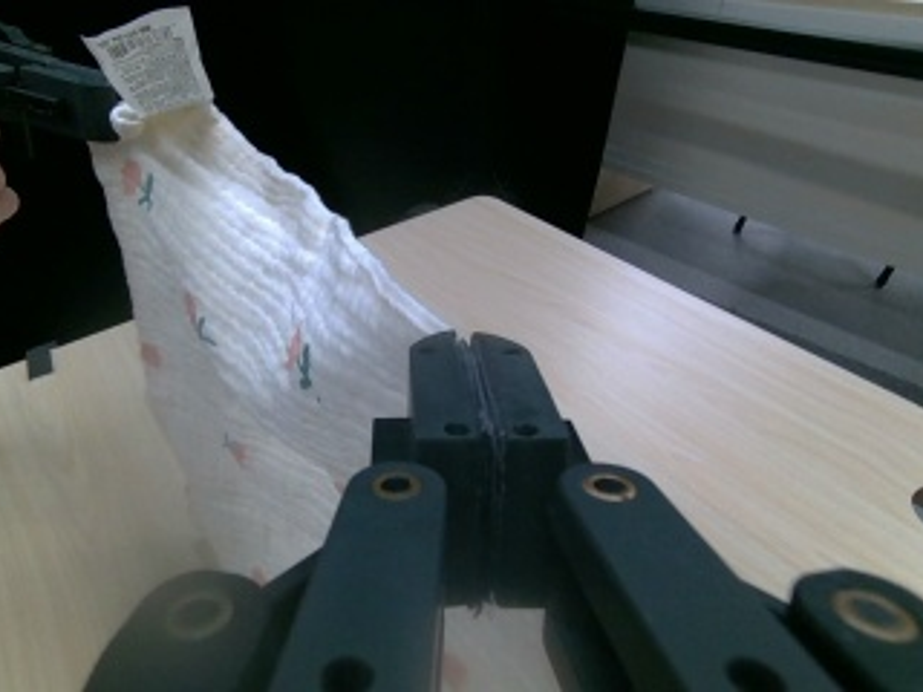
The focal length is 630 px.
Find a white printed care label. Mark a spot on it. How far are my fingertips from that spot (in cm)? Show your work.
Where the fingertips would meet: at (458, 382), depth ≈ 11.2 cm
White printed care label: at (148, 56), depth ≈ 22.7 cm
Ahead = object depth - fingertip depth = 22.7 - 11.2 = 11.5 cm
Right of the fingertips ≈ -10.3 cm
Down from the fingertips ≈ -11.2 cm
Total distance = sqrt(ahead^2 + right^2 + down^2) = sqrt(11.5^2 + (-10.3)^2 + (-11.2)^2) = 19.1 cm
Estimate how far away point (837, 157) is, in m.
1.312
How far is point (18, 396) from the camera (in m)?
0.522
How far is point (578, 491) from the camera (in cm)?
6.9
